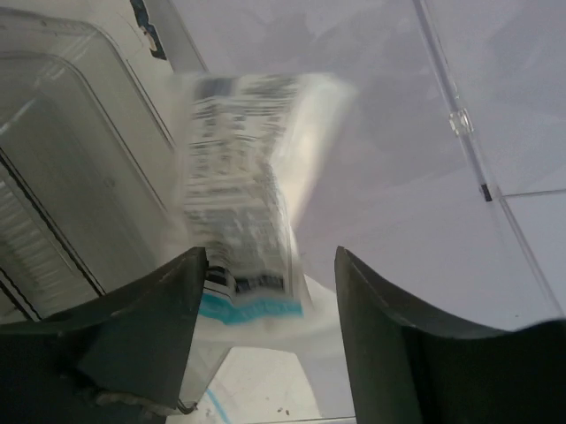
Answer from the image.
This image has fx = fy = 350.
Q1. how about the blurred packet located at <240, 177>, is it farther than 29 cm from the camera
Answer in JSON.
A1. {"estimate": false}

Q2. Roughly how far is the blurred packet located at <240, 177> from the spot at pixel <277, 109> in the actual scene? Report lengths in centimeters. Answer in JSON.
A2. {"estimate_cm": 3.5}

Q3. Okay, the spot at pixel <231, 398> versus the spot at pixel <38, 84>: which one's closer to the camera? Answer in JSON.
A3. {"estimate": "spot at pixel <38, 84>"}

